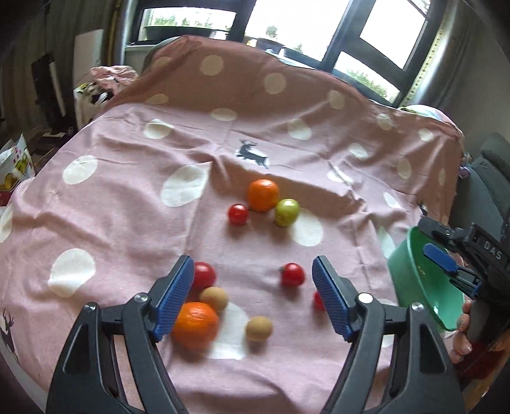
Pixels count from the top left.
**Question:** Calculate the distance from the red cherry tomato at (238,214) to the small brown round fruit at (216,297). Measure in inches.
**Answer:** 4.2

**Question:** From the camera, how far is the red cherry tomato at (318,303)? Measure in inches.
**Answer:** 7.7

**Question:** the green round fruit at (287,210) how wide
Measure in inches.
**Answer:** 1.3

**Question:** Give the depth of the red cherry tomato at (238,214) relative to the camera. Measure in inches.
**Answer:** 9.3

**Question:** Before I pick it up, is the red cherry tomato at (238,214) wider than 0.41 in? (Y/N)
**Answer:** Y.

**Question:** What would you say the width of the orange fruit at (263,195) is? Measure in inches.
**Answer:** 1.7

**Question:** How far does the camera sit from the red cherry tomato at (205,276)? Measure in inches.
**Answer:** 6.6

